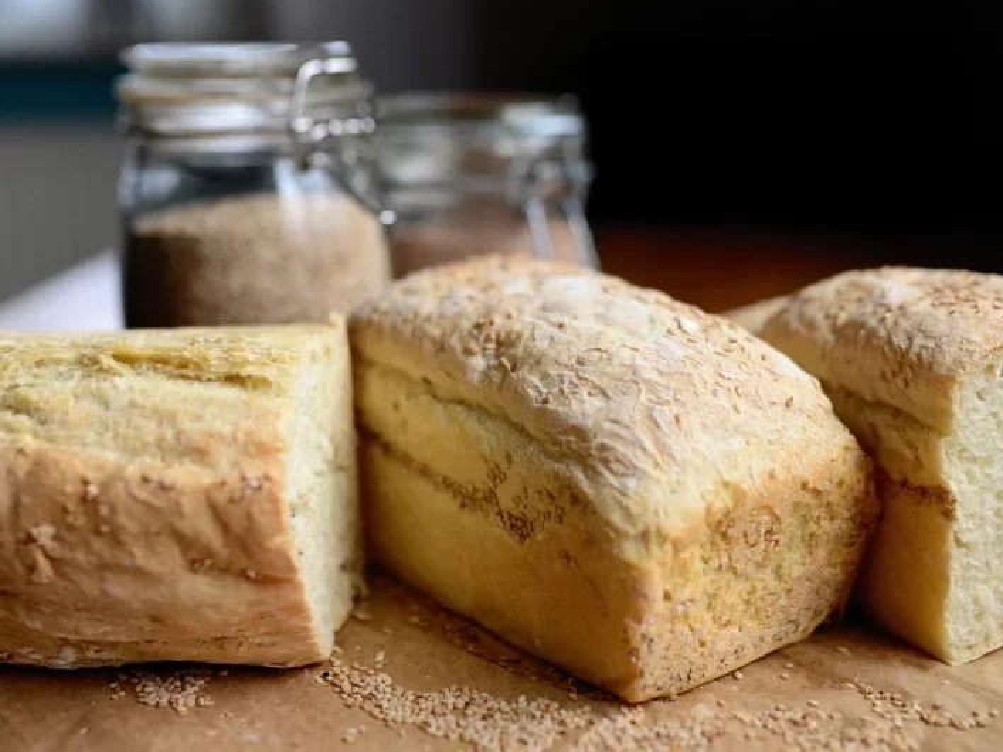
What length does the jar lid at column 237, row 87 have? About 10.2cm.
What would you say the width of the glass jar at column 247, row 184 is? About 11.2cm.
